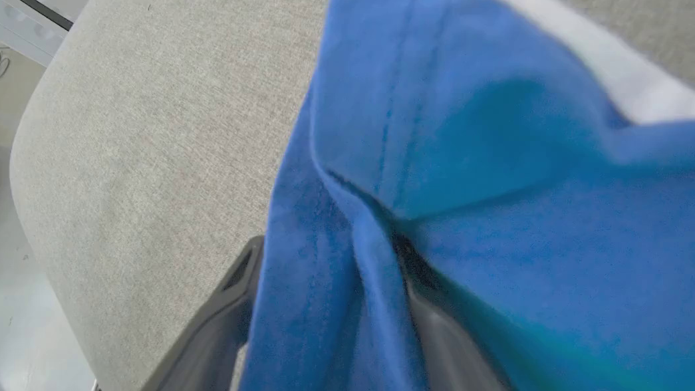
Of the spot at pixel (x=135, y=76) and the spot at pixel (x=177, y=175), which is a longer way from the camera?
the spot at pixel (x=135, y=76)
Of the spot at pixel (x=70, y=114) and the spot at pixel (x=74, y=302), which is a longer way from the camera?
the spot at pixel (x=70, y=114)
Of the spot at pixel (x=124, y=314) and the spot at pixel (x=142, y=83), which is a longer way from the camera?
the spot at pixel (x=142, y=83)
